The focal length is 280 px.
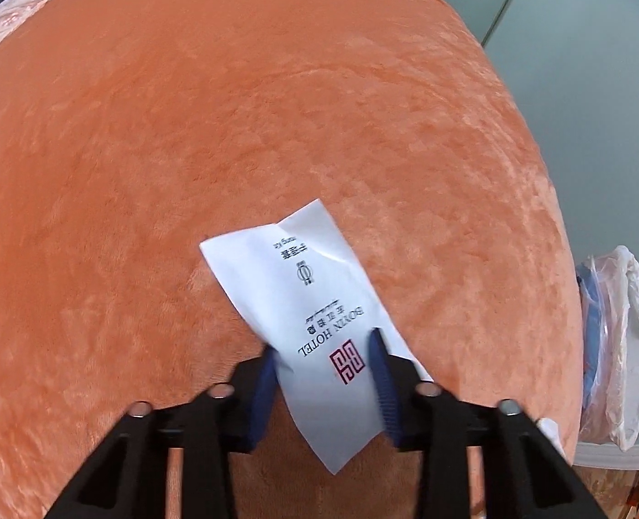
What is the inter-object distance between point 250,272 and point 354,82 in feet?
0.550

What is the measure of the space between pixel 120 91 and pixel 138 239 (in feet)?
0.463

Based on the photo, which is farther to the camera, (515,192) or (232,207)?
(515,192)

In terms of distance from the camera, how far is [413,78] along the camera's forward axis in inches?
8.13

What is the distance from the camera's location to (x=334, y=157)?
6.21 inches

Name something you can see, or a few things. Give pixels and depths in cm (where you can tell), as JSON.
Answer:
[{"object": "bin", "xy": [618, 346]}, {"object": "white paper packet", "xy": [317, 296], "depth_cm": 12.2}]

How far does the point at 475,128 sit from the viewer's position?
0.200 meters

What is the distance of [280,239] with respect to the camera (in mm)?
129

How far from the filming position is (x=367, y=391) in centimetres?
11.6

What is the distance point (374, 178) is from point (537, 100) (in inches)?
58.42

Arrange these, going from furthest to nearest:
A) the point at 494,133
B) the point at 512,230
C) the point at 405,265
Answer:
the point at 494,133, the point at 512,230, the point at 405,265

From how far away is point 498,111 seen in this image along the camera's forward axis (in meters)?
0.226

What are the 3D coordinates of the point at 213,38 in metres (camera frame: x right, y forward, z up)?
(-0.098, 0.186, 0.205)

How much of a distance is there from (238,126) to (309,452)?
0.594ft

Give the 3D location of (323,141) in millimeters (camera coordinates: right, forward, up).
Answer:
(2, 160, 71)

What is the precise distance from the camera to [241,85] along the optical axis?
16.7cm

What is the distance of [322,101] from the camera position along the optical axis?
0.173 meters

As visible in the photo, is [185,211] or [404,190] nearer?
[185,211]
